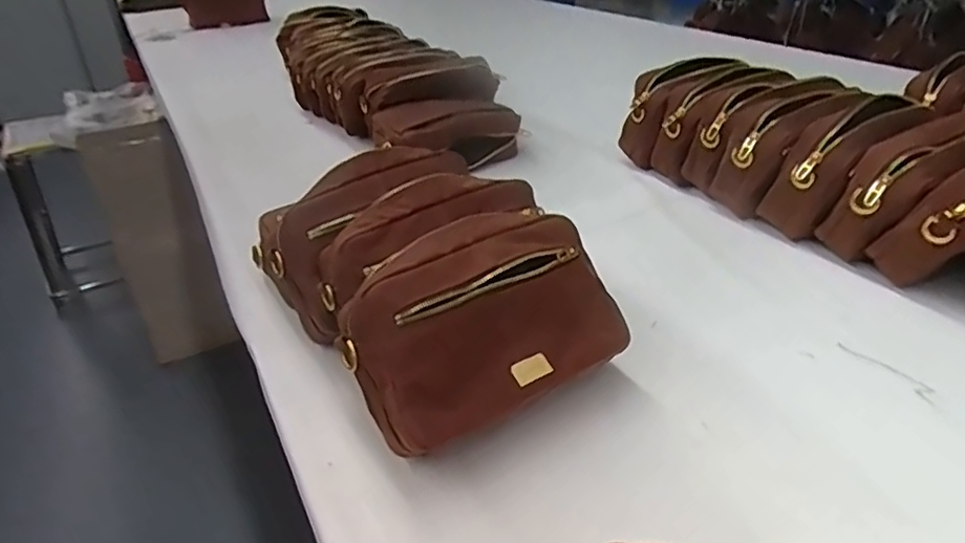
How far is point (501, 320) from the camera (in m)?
0.416
